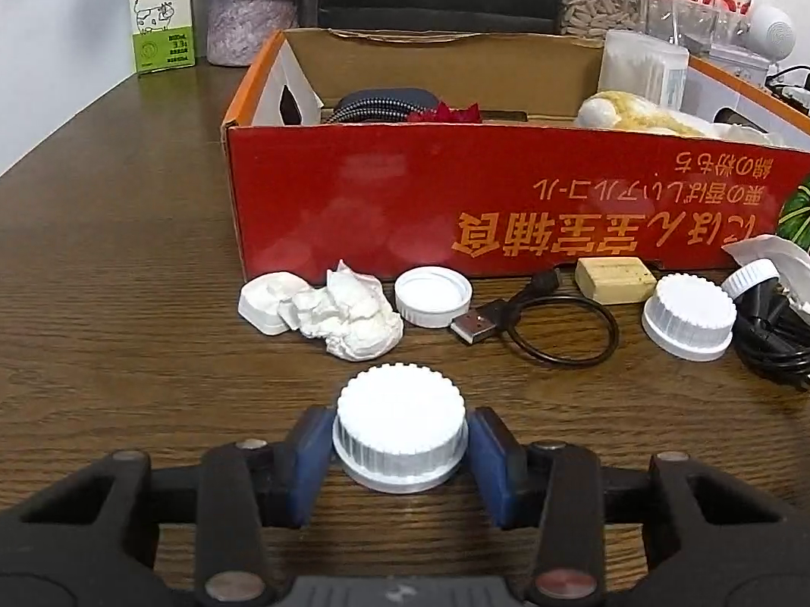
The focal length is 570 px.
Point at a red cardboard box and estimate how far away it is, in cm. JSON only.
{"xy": [376, 198], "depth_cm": 21.8}
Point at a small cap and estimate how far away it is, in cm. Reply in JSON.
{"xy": [431, 296], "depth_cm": 22.3}
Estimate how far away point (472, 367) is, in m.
0.20
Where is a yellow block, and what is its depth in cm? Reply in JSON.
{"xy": [616, 277], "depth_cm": 23.3}
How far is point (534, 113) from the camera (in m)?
0.44
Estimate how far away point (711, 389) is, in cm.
19.4
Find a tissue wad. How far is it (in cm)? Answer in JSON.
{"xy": [350, 308], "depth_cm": 20.1}
